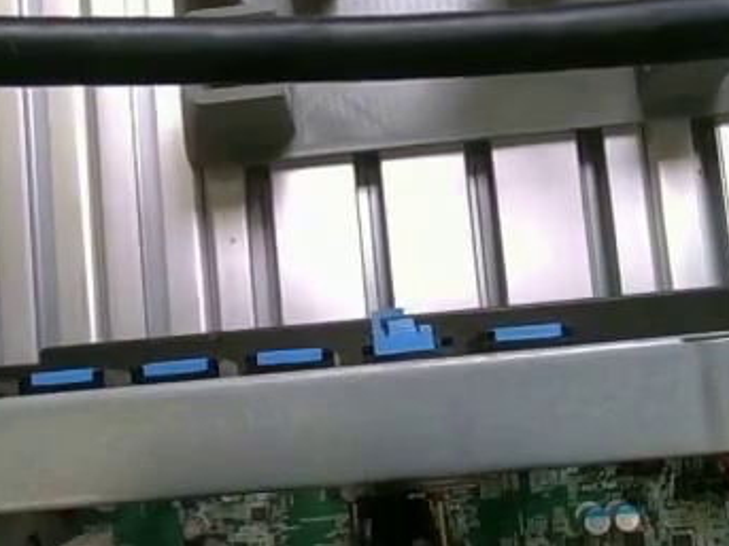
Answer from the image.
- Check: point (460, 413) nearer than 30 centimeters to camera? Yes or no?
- yes
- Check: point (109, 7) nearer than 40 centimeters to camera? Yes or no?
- yes
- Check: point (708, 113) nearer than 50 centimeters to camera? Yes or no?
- yes
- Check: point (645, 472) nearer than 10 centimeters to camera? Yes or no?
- no
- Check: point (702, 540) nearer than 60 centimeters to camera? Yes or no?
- yes
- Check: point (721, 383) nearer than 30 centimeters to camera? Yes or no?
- yes
